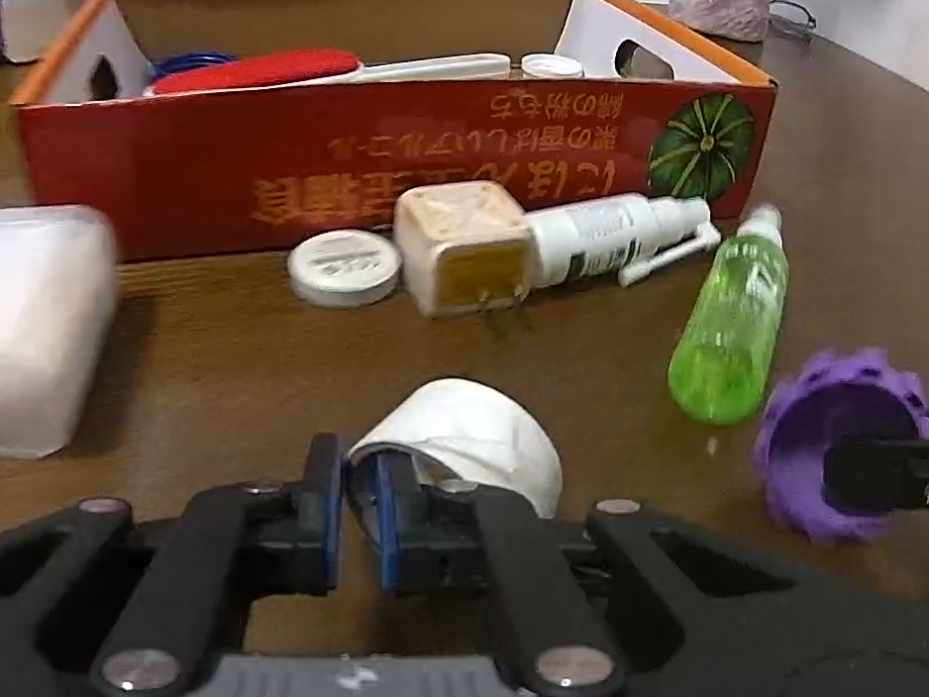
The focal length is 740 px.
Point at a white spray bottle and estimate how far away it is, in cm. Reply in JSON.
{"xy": [623, 231], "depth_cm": 27.0}
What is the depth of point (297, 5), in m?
0.453
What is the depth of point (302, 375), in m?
0.234
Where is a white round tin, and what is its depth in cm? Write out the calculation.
Position in the image: (346, 270)
Edge pixels: (287, 269), (400, 269)
Span in the image = 400 - 287 = 113 px
Real span ≈ 4.1 cm
Distance = focal length × real span / span in the image = 740 × 4.1 / 113 = 26.8 cm
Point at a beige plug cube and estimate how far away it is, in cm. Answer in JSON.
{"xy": [464, 250], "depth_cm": 24.7}
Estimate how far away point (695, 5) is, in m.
0.639
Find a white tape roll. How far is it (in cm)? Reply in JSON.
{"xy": [469, 439], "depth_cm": 14.1}
